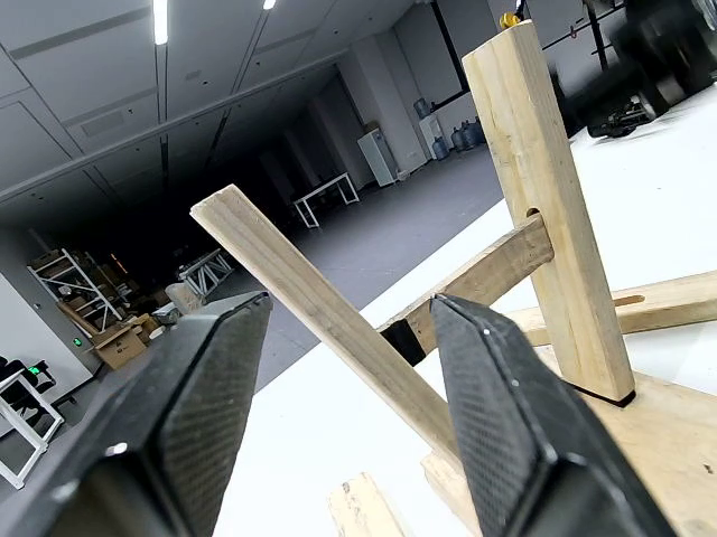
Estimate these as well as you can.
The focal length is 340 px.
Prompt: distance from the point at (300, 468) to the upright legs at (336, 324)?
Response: The point at (300, 468) and the upright legs at (336, 324) are 234 mm apart.

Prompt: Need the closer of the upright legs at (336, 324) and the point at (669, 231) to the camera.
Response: Of the upright legs at (336, 324) and the point at (669, 231), the lower depth value goes to the upright legs at (336, 324).

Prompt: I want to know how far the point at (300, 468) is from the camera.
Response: From where the picture was taken, the point at (300, 468) is about 319 mm away.

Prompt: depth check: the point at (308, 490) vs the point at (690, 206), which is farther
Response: In terms of distance to the camera, between the point at (308, 490) and the point at (690, 206) the larger belongs to the point at (690, 206).

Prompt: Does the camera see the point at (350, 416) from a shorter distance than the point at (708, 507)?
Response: No

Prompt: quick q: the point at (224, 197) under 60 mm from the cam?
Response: No

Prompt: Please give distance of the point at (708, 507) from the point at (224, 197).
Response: The segment joining the point at (708, 507) and the point at (224, 197) has a length of 242 mm.

